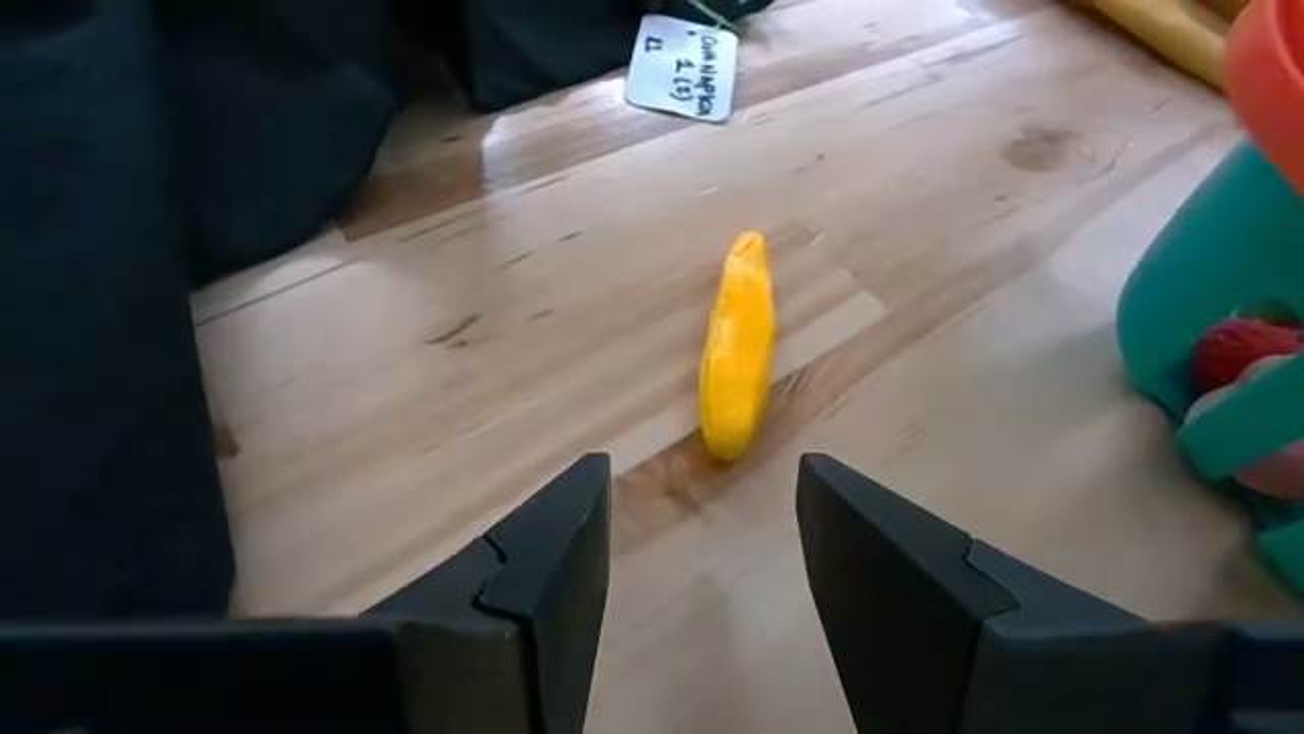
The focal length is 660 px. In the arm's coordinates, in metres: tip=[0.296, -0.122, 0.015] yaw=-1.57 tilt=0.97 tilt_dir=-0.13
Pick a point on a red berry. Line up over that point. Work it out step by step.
Red berry: at (1243, 339)
Going straight down, the gripper lands at: (679, 552)
Offset right in the image ≈ 0.130 m
Offset up in the image ≈ 0.047 m
Image right, in the arm's axes = (cos(yaw), sin(yaw)) = (cos(-1.57), sin(-1.57)) = (0.001, -1.000)
Image up, in the arm's axes = (-sin(yaw), cos(yaw)) = (1.000, 0.001)
Move = offset right * image right + offset up * image up = 0.130 * (0.001, -1.000) + 0.047 * (1.000, 0.001) = (0.047, -0.130) m
New position = tip + move = (0.296, -0.122) + (0.047, -0.130) = (0.343, -0.252) m
Length of the move = sqrt(0.047^2 + (-0.130)^2) = 0.138 m
Already lined up (within 0.02 m)? 0.138 >= 0.02, so no
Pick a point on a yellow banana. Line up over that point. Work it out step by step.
Yellow banana: at (730, 380)
Going straight down, the gripper lands at: (679, 552)
Offset right in the image ≈ 0.009 m
Offset up in the image ≈ 0.035 m
Image right, in the arm's axes = (cos(yaw), sin(yaw)) = (cos(-1.57), sin(-1.57)) = (0.001, -1.000)
Image up, in the arm's axes = (-sin(yaw), cos(yaw)) = (1.000, 0.001)
Move = offset right * image right + offset up * image up = 0.009 * (0.001, -1.000) + 0.035 * (1.000, 0.001) = (0.035, -0.009) m
New position = tip + move = (0.296, -0.122) + (0.035, -0.009) = (0.331, -0.131) m
Length of the move = sqrt(0.035^2 + (-0.009)^2) = 0.036 m
Already lined up (within 0.02 m)? 0.036 >= 0.02, so no
